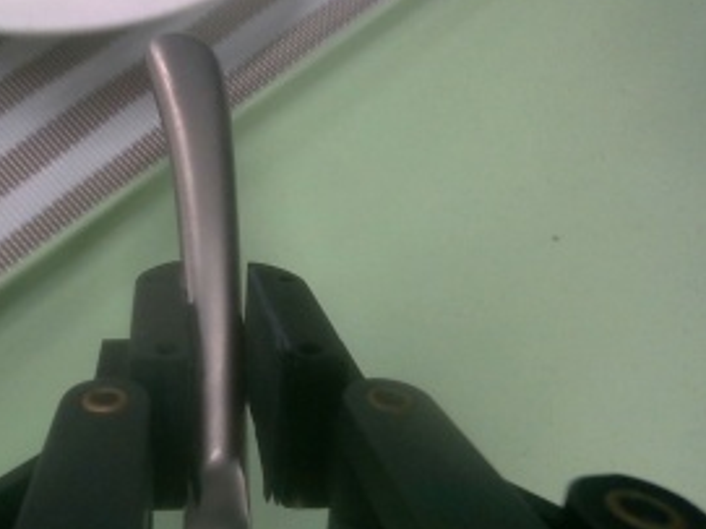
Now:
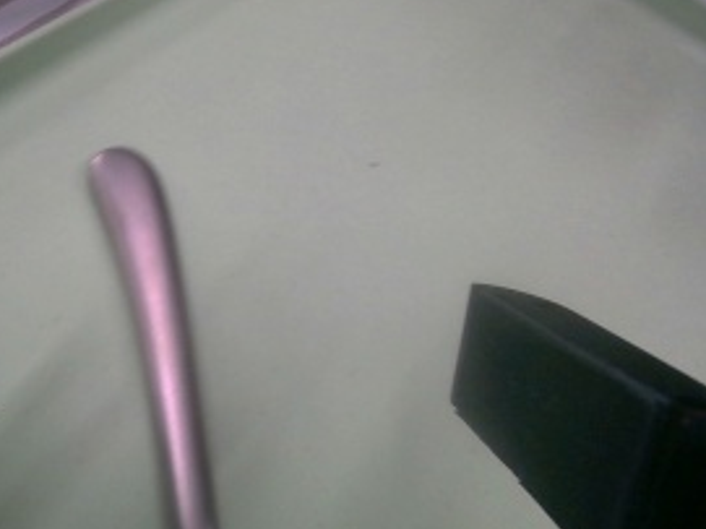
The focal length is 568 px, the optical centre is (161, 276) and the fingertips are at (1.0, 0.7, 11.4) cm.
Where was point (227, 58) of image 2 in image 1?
[411, 120]
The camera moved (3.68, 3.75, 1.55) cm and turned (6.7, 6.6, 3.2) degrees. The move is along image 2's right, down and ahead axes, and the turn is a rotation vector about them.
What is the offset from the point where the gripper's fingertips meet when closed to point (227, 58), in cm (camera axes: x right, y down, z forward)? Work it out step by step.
Same point in image 1: (411, 120)
Lens distortion: small
Without the rotation = (411, 120) rotated by (-6.7, -6.6, -3.2) degrees = (325, 183)
Disparity in y = 183 − 58 = 125 px
Pixels from centre = 183 − 276 = -93 px
Depth = (focal length × move down − pixels from centre × move ahead) ÷ disparity = (568 × 3.75 − (-93) × 1.55) ÷ 125 = (2130 − (-144.15)) ÷ 125 = 2274.15 ÷ 125 = 18.2 cm
Right of the camera = (x − centre x) × depth ÷ focal length = (227 − 161) × 18.2 ÷ 568 = 2.1 cm
Down from the camera = (y − centre y) × depth ÷ focal length = (58 − 276) × 18.2 ÷ 568 = -7.0 cm
Offset = (right, down, depth) − fingertips = (2.1, -7.0, 18.2) − (1.0, 0.7, 11.4) = (1.1, -7.7, 6.8) cm
Between the fingers? no
